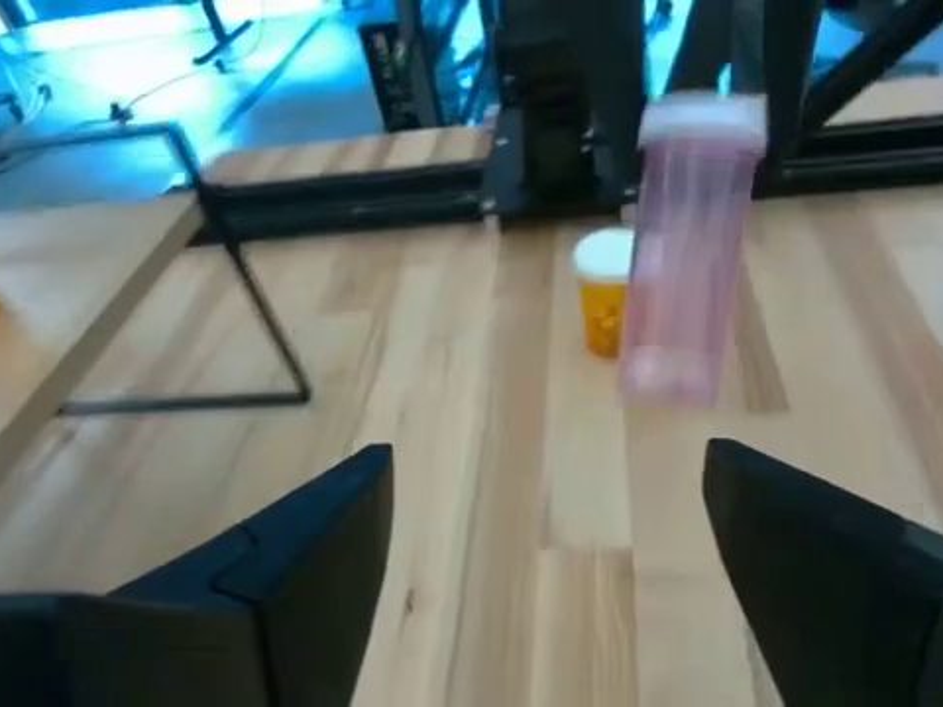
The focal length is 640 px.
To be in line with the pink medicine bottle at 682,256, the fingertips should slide thirty millimetres to the right.
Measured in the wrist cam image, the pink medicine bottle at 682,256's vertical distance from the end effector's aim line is thirty millimetres up.
